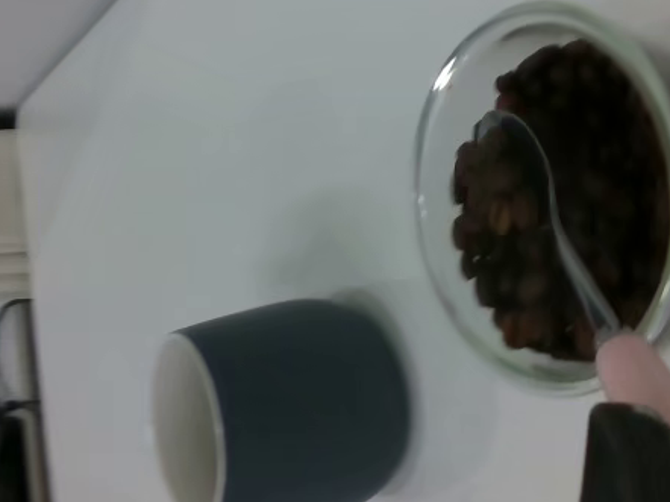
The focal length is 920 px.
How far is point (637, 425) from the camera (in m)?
0.12
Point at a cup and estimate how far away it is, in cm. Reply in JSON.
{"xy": [282, 399], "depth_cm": 35.3}
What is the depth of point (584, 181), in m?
0.21
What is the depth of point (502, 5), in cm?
32.6
